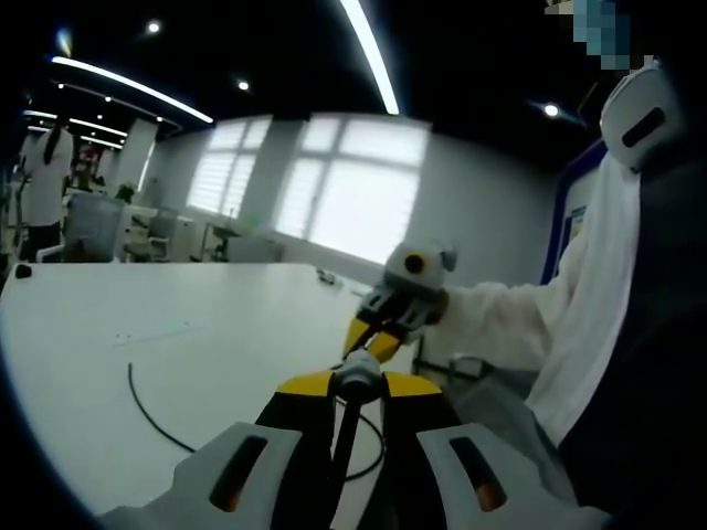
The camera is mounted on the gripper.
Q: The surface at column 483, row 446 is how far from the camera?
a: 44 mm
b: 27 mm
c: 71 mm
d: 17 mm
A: a: 44 mm
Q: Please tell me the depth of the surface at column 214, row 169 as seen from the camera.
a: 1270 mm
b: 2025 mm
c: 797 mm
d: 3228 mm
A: d: 3228 mm
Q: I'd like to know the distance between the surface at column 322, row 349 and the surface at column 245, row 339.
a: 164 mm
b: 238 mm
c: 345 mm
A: b: 238 mm
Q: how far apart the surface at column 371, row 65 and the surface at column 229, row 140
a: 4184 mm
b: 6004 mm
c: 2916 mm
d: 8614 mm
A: c: 2916 mm
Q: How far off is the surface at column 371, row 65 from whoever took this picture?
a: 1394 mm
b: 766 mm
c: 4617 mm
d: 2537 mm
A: a: 1394 mm
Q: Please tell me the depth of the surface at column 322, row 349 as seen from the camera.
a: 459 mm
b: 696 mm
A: b: 696 mm
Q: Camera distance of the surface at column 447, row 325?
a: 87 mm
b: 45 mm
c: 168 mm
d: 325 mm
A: d: 325 mm
